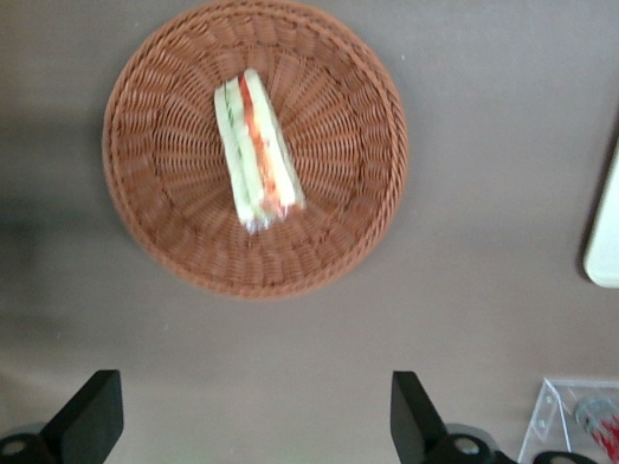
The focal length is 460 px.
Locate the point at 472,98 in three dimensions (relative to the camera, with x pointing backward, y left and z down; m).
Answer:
(-0.487, -0.172, -0.140)

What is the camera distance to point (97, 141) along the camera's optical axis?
0.476 m

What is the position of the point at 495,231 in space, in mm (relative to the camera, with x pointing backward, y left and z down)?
(-539, -216, -1)

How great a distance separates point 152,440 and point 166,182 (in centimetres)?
36.1

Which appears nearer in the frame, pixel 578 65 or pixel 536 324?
pixel 578 65

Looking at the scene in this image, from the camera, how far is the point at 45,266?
51.8cm

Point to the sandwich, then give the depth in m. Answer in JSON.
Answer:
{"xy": [256, 153], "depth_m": 0.399}

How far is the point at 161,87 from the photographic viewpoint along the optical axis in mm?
449

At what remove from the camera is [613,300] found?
58.0 centimetres

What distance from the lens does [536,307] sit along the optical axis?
57.7 cm

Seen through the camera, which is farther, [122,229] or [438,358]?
[438,358]

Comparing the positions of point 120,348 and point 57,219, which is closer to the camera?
point 57,219

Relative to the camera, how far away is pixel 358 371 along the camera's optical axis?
23.36 inches

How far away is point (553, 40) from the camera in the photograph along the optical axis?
18.60 inches

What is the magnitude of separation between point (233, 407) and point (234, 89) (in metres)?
0.404

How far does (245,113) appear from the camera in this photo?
1.375 ft

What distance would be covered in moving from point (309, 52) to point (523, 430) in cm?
57.3

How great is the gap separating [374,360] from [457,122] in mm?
306
